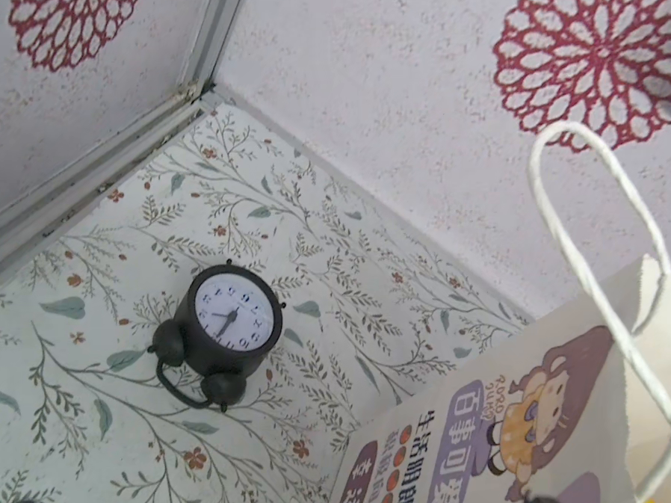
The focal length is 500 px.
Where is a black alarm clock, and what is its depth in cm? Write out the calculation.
Location: (220, 334)
Opposite edges: (178, 307), (257, 367)
Apparent size = √((257 − 178)² + (367 − 307)²) = 99 px
Physical size ≈ 7.8 cm
Depth = focal length × physical size / apparent size = 500 × 7.8 / 99 = 39.4 cm
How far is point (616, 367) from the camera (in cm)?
19.8
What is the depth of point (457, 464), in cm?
27.9
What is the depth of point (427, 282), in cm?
61.4
